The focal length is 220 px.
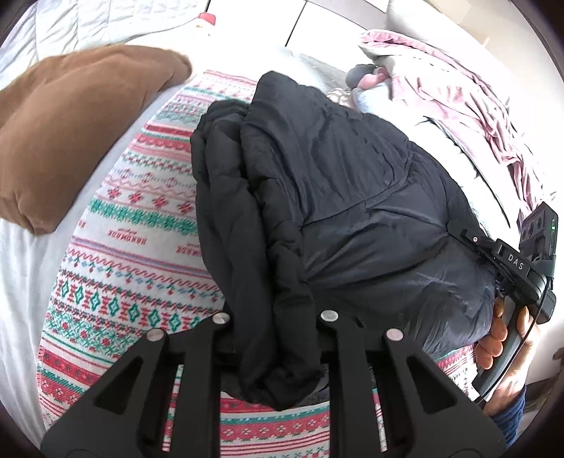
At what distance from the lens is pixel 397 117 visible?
42.7 cm

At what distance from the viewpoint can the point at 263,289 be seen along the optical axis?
9.1 cm

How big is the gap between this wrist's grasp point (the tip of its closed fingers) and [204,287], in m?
0.108

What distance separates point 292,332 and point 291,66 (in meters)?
0.874

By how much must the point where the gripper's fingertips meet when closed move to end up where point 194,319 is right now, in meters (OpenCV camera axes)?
(-0.079, 0.057, 0.057)

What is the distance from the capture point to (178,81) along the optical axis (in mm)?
318

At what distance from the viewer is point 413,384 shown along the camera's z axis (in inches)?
1.64

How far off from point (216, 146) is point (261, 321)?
11.4 cm

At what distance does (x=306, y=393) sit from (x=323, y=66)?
1.276 metres

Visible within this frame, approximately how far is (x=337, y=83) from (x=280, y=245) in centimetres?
92.0

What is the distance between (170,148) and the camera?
0.869 feet

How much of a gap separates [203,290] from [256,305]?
14.0 cm

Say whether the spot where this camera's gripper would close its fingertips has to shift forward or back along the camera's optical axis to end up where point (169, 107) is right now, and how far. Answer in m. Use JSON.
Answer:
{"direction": "forward", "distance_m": 0.159}

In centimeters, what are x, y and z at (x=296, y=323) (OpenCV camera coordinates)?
(0.8, 3.7, 7.7)

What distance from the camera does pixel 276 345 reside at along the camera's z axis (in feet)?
0.249

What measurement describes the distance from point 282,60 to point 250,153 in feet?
2.735

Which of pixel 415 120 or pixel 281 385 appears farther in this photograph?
pixel 415 120

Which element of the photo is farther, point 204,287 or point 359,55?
point 359,55

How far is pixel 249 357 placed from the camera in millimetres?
69

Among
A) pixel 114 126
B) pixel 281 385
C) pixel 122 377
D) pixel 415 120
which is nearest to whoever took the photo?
pixel 122 377

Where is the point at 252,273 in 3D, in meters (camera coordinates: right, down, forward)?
(-0.010, 0.022, 0.095)

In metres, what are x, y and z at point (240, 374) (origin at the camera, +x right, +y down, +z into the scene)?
(-0.013, 0.055, 0.066)

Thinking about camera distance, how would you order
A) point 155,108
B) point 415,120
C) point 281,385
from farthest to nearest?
point 415,120
point 155,108
point 281,385

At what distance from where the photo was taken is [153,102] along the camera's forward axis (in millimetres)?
280

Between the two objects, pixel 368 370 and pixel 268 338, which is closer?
pixel 368 370

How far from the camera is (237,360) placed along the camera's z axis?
2.69 inches

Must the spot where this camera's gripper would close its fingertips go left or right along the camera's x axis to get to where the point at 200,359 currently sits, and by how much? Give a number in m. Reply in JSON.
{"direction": "left", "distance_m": 0.024}
